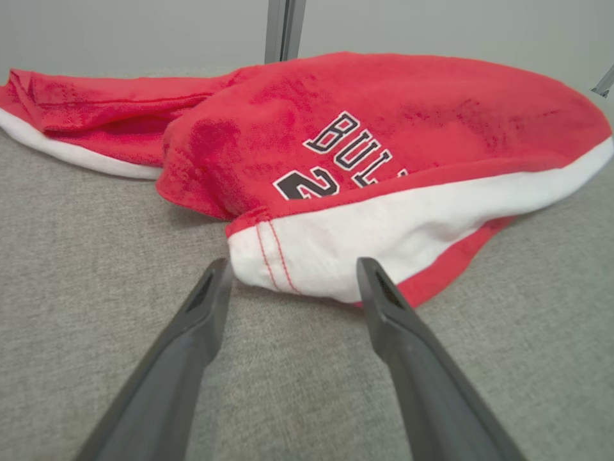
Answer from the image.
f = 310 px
Depth-wise, of the surface at (525, 84) and the garment @ (341, 128), the nearer is the garment @ (341, 128).
The additional distance from the camera to the surface at (249, 47), beyond the surface at (136, 135), is thirty-eight centimetres.
Of the surface at (363, 443) and the surface at (95, 216), nearest the camera position is the surface at (363, 443).
The front-to-back separation from the surface at (508, 412) back to the surface at (553, 232) is seven centimetres.
distance from the surface at (95, 216) to the garment @ (341, 128) is roughly twelve centimetres
